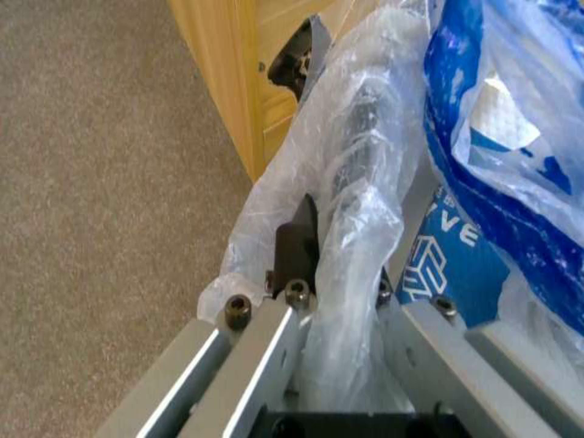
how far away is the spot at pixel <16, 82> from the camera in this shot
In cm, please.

46.9 centimetres.

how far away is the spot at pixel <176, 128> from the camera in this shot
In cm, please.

44.4 centimetres.

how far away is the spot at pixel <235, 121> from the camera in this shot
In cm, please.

38.4 centimetres.

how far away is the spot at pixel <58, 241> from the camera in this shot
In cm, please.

38.4 centimetres.

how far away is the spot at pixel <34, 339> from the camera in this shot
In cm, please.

34.4 centimetres.

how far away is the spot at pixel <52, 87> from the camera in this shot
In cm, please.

46.6 centimetres.

